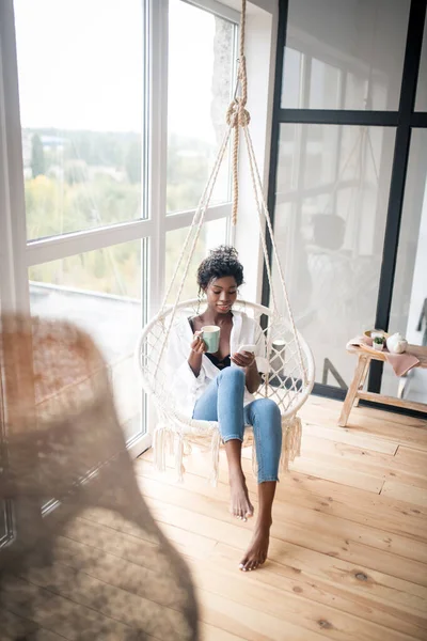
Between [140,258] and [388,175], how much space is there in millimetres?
1228

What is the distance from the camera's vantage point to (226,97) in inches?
108

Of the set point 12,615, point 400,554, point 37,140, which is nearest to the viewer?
point 12,615

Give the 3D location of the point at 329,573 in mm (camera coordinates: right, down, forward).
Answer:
(340, 741, 1725)

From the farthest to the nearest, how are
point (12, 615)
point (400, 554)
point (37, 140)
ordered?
point (400, 554), point (37, 140), point (12, 615)

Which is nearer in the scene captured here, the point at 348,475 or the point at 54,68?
the point at 54,68

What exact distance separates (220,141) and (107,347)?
2.58 m

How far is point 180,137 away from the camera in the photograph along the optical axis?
2.36 m

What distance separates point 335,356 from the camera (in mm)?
2939

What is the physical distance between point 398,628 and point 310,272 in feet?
5.68

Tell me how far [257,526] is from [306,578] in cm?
20

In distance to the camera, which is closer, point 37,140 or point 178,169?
point 37,140

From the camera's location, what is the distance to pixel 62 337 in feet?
0.85

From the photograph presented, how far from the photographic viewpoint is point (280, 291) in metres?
2.99

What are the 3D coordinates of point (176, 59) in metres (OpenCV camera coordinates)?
(-0.14, -0.99, 2.22)

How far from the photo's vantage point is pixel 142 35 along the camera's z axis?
1.98 metres

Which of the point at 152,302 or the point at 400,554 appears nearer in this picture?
the point at 400,554

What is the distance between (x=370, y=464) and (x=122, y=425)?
224 cm

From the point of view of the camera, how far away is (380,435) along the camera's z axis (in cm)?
258

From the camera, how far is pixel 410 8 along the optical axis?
243 cm

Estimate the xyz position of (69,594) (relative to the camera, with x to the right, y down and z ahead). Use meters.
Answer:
(-0.06, 0.11, 0.23)

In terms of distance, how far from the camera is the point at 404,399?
2771 millimetres

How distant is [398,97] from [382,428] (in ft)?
4.77
